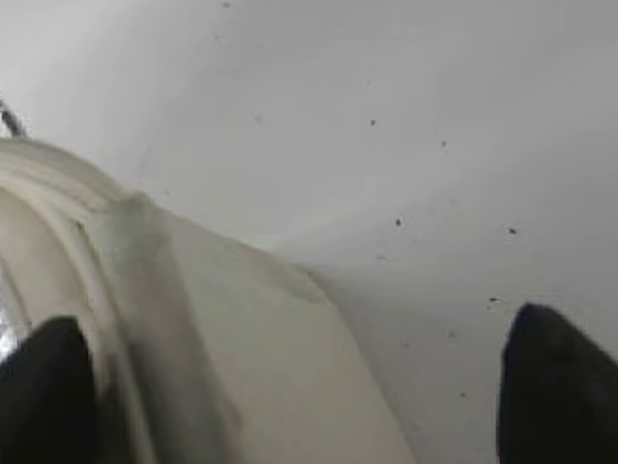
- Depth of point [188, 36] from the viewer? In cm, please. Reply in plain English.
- Along the camera's viewing axis, point [188, 36] is 26.0 cm out.
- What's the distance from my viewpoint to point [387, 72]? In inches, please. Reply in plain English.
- In this image, the depth of point [387, 72] is roughly 9.4 in.
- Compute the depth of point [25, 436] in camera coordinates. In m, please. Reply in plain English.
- Along the camera's viewing axis, point [25, 436] is 0.096 m out.
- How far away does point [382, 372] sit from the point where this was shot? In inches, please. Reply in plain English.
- Measured from the camera, point [382, 372] is 8.9 in away.
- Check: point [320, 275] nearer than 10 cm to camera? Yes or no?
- no
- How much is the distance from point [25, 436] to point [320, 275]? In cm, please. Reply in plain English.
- A string stretched from point [25, 436] to point [320, 275] would measure 14.5 cm.
